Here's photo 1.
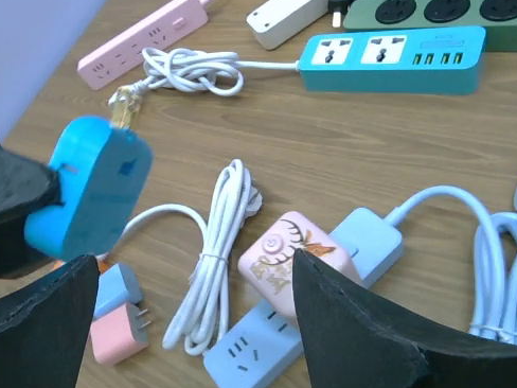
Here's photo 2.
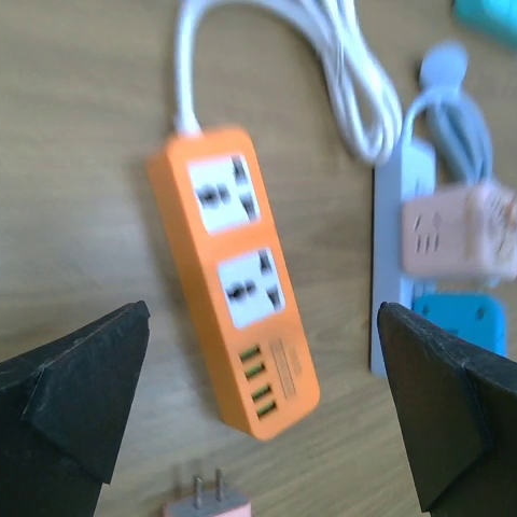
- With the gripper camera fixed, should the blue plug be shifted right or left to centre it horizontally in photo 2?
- left
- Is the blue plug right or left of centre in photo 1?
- left
